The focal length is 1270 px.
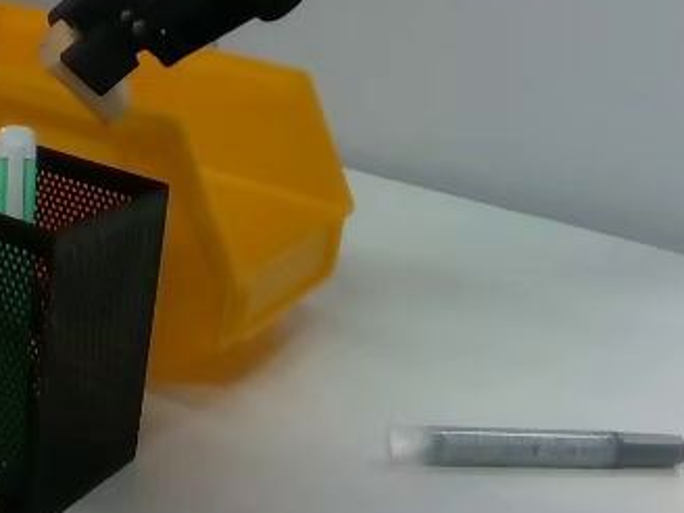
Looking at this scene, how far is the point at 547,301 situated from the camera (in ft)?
2.38

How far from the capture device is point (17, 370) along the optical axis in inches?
15.66

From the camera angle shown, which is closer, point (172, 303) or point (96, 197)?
point (96, 197)

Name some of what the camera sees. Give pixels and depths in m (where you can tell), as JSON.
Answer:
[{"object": "holder", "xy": [38, 365], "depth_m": 0.395}, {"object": "small pale eraser", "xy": [105, 103]}]

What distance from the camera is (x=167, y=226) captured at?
1.661ft

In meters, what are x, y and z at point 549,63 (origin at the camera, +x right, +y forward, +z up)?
(0.143, 0.889, 0.134)

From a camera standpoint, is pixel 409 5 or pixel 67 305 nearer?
pixel 67 305

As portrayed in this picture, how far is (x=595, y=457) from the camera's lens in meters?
0.54

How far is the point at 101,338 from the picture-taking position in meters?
0.42

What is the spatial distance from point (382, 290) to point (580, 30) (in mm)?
287

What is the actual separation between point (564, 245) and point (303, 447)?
0.37 metres

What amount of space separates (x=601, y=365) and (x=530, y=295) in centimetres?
9.3

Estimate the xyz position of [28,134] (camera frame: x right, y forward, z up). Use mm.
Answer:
(-108, 431, 42)

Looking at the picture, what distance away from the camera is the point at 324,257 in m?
0.61

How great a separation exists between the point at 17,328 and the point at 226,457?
0.13 meters

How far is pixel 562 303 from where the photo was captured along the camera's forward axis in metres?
0.73

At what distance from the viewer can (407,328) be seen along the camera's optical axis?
0.65 m
